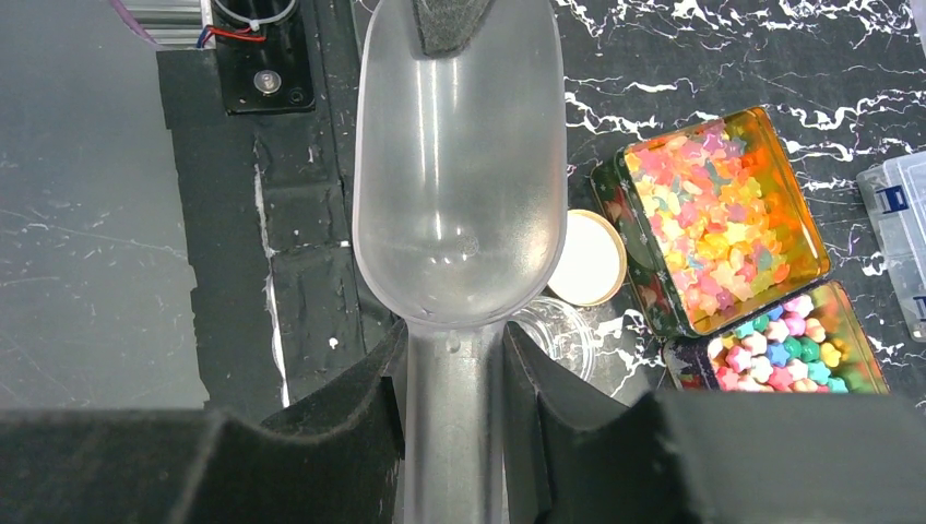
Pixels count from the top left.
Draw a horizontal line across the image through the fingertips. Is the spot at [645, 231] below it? No.
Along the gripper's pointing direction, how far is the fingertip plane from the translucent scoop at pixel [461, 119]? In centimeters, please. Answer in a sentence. Only counting the approach direction, the translucent scoop at pixel [461, 119] is forward of the fingertip plane by 5.5 centimeters.
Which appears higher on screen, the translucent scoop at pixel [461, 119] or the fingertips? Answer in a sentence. In the frame, the translucent scoop at pixel [461, 119] appears higher than the fingertips.
